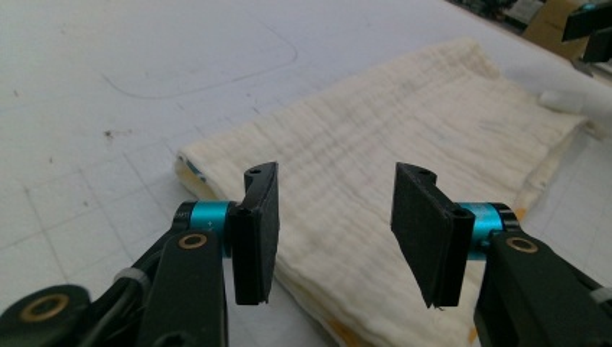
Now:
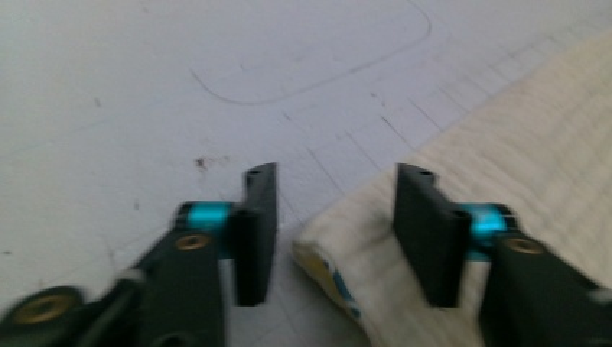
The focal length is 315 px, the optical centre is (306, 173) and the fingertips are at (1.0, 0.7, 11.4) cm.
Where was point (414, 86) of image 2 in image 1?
[280, 90]
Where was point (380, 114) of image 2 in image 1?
[252, 107]
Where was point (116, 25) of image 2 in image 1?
[34, 41]
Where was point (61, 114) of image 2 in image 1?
out of view
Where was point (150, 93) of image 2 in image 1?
[66, 88]
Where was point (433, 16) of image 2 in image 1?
[300, 49]
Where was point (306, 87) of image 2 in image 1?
[198, 89]
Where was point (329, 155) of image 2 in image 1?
[211, 129]
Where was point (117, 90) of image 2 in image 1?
[35, 85]
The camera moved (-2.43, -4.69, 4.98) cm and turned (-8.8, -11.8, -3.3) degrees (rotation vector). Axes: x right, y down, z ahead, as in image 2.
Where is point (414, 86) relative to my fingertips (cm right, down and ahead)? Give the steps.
In image 1: (280, 90)
Lens distortion: small
Corrected for the turn = (280, 90) rotated by (8.8, 11.8, 3.3) degrees = (352, 35)
Parallax in x = 352 − 414 = -62 px
Pixels from centre = 352 − 306 = 46 px
Depth = (focal length × move right − pixels from centre × move ahead) / parallax = (315 × (-2.43) − 46 × 4.98) / (-62) = (-765.45 − 229.08) / (-62) = -994.53 / (-62) = 16.0 cm
Right of the camera = (x − centre x) × depth / focal length = (414 − 306) × 16.0 / 315 = 5.5 cm
Down from the camera = (y − centre y) × depth / focal length = (86 − 173) × 16.0 / 315 = -4.4 cm
From the fingertips = (right, down, depth) − fingertips = (5.5, -4.4, 16.0) − (1.0, 0.7, 11.4) = (4.5, -5.1, 4.6) cm
Is that point where the fingertips would close? no
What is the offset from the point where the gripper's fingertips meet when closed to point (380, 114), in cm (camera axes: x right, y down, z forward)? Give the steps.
In image 1: (252, 107)
Lens distortion: small
Corrected for the turn = (252, 107) rotated by (8.8, 11.8, 3.3) degrees = (322, 54)
Parallax in y = 54 − 114 = -60 px
Pixels from centre = 54 − 173 = -119 px
Depth = (focal length × move down − pixels from centre × move ahead) / parallax = (315 × (-4.69) − (-119) × 4.98) / (-60) = (-1477.35 − (-592.62)) / (-60) = -884.73 / (-60) = 14.7 cm
Right of the camera = (x − centre x) × depth / focal length = (380 − 306) × 14.7 / 315 = 3.5 cm
Down from the camera = (y − centre y) × depth / focal length = (114 − 173) × 14.7 / 315 = -2.8 cm
From the fingertips = (right, down, depth) − fingertips = (3.5, -2.8, 14.7) − (1.0, 0.7, 11.4) = (2.5, -3.5, 3.3) cm
Is that point where the fingertips would close? no
